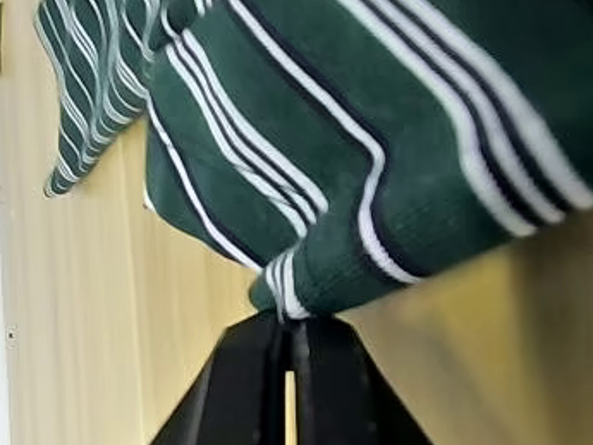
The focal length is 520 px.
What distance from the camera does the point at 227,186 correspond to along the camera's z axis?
0.430 ft

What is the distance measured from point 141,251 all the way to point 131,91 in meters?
0.064

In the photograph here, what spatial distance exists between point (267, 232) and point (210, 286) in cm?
5.0

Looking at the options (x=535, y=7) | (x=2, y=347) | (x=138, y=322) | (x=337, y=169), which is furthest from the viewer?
(x=2, y=347)

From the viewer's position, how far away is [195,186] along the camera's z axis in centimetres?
14.4

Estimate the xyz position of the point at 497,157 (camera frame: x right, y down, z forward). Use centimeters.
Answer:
(3.0, -1.0, 8.0)

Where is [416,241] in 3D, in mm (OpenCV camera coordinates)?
(19, 3, 84)

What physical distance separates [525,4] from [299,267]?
52mm

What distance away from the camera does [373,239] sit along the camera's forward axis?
3.39 inches

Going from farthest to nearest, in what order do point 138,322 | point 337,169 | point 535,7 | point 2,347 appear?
1. point 2,347
2. point 138,322
3. point 337,169
4. point 535,7

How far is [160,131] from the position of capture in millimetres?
154

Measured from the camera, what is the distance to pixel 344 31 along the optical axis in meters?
0.099

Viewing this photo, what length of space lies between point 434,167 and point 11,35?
50.3cm

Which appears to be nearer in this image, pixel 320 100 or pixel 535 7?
pixel 535 7

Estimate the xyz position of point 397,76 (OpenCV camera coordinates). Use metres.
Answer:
(0.017, -0.025, 0.093)

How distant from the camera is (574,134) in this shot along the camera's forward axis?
0.074 meters

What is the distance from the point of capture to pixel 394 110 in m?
0.094

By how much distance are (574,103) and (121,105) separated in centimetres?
18.5

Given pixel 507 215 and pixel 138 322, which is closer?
pixel 507 215

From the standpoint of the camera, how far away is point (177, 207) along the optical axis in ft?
0.510

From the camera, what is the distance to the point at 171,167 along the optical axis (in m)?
0.152

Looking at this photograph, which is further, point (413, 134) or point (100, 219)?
point (100, 219)
